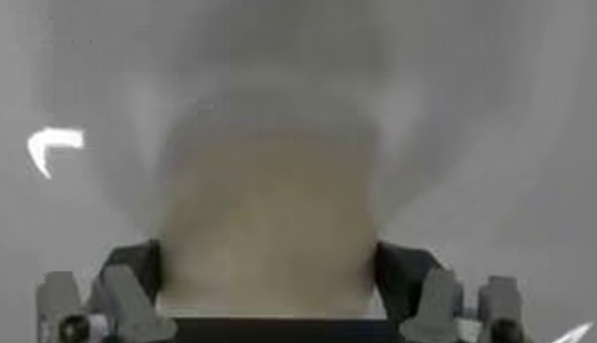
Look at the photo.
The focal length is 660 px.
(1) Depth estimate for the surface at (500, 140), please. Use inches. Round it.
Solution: Estimated at 10 in.
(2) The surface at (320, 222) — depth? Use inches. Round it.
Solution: Roughly 9 in.
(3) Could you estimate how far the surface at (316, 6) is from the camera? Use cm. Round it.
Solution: Somewhere near 22 cm.
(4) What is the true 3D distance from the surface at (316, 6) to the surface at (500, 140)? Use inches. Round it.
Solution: 3 in or so.
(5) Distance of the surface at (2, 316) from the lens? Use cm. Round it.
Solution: Looks like 23 cm.
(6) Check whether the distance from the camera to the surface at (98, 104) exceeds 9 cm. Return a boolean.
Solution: True
